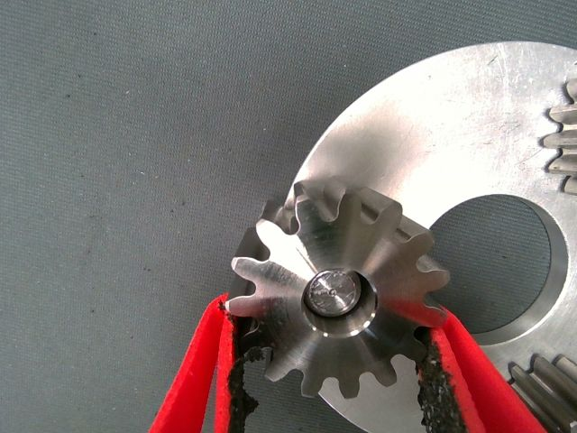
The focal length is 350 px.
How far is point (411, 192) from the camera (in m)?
0.108
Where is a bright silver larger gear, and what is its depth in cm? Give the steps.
Position in the image: (337, 306)
Opposite edges: (272, 353), (411, 221)
Span in the image = sqrt((411 - 272)^2 + (353 - 221)^2) = 192 px
True span: about 4.2 cm
Depth = focal length * true span / span in the image = 350 * 4.2 / 192 = 7.7 cm
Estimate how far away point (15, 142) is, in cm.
10.9
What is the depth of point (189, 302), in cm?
12.2
